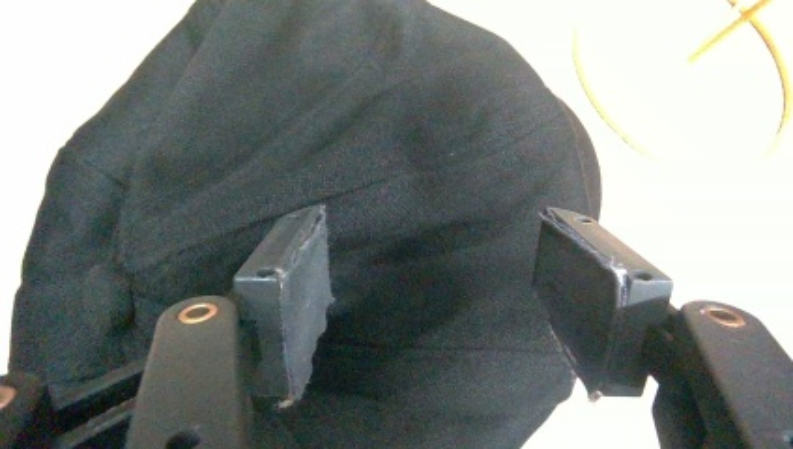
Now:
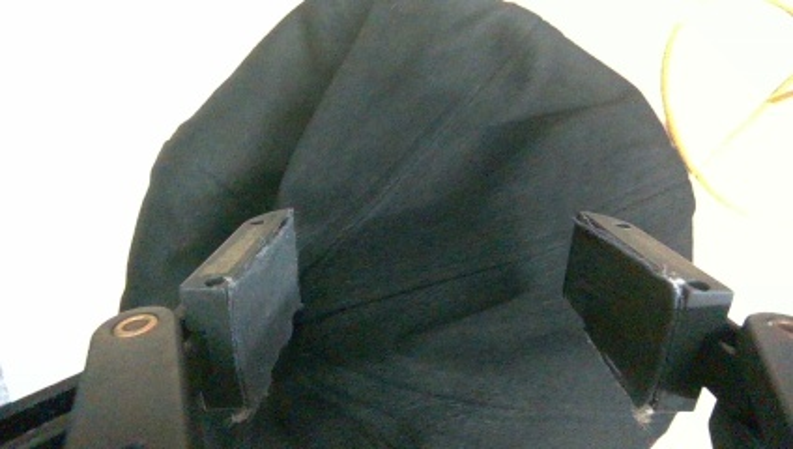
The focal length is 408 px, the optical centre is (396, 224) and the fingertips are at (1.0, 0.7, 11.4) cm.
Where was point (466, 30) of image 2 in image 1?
[335, 11]
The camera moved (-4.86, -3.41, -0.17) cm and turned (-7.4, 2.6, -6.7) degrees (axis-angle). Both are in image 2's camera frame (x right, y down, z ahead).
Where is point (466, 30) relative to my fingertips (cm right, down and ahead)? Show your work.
Match in image 1: (335, 11)
Lens distortion: small
With the camera's turn undone = (335, 11) rotated by (7.4, -2.6, 6.7) degrees = (341, -71)
Disparity in x = 341 - 466 = -125 px
Pixels from centre = 341 - 396 = -55 px
Depth = (focal length * move right - pixels from centre * move ahead) / disparity = (408 * (-4.86) - (-55) * (-0.17)) / (-125) = (-1982.88 - 9.35) / (-125) = -1992.23 / (-125) = 15.9 cm
Right of the camera = (x - centre x) * depth / focal length = (466 - 396) * 15.9 / 408 = 2.7 cm
Down from the camera = (y - centre y) * depth / focal length = (30 - 224) * 15.9 / 408 = -7.6 cm
From the fingertips = (right, down, depth) - fingertips = (2.7, -7.6, 15.9) - (1.0, 0.7, 11.4) = (1.7, -8.3, 4.5) cm
Would closing now pinch that exact spot? no
